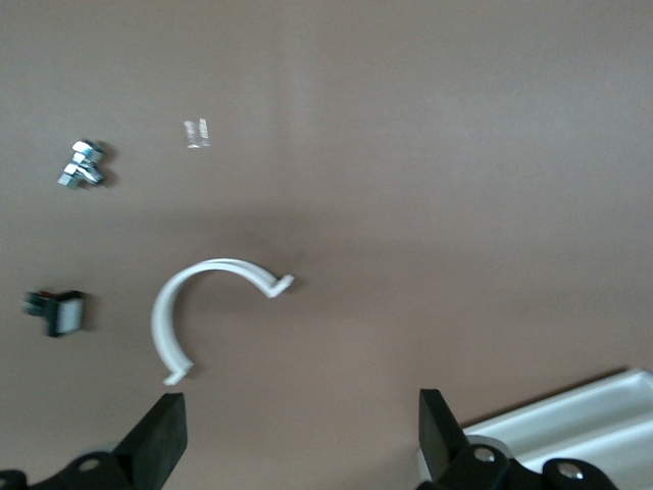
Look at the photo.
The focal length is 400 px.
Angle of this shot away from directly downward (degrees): 12
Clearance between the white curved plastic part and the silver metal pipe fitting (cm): 13.3
